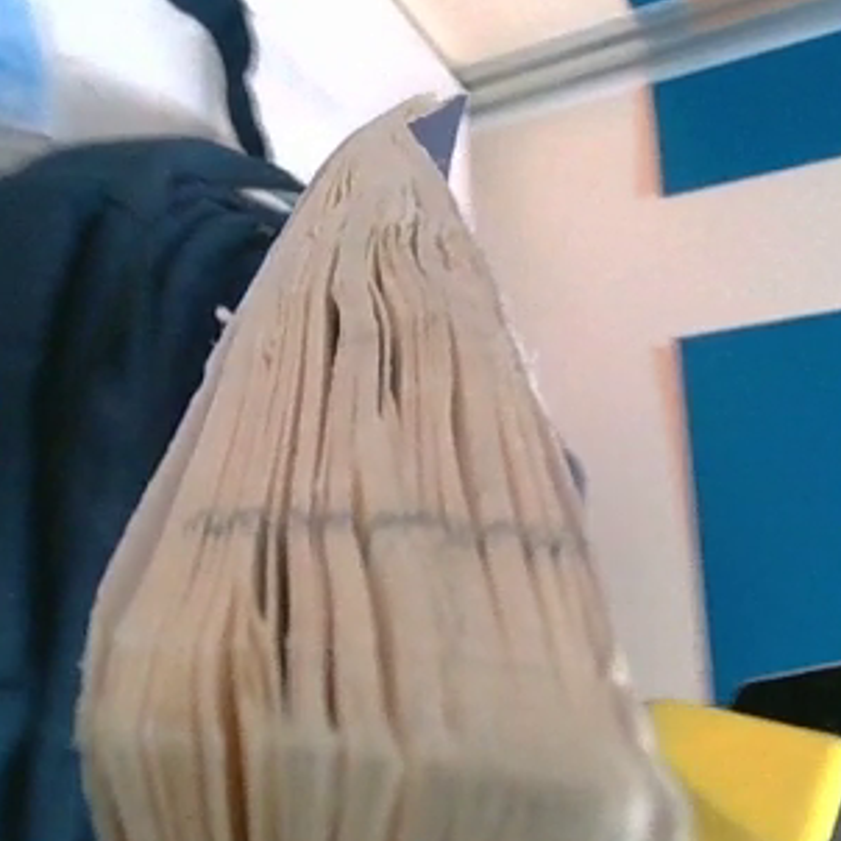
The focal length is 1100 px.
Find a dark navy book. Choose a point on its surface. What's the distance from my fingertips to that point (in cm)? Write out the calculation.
Where the fingertips would meet: pixel (358, 837), depth ≈ 9.3 cm
Dark navy book: pixel (352, 605), depth ≈ 6.0 cm
Forward = object depth - fingertip depth = 6.0 - 9.3 = -3.3 cm
Right of the fingertips ≈ -0.1 cm
Down from the fingertips ≈ -2.5 cm
Distance = sqrt(forward^2 + right^2 + down^2) = sqrt((-3.3)^2 + (-0.1)^2 + (-2.5)^2) = 4.1 cm
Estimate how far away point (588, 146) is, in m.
0.844
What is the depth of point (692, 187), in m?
0.798
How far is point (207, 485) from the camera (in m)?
0.066
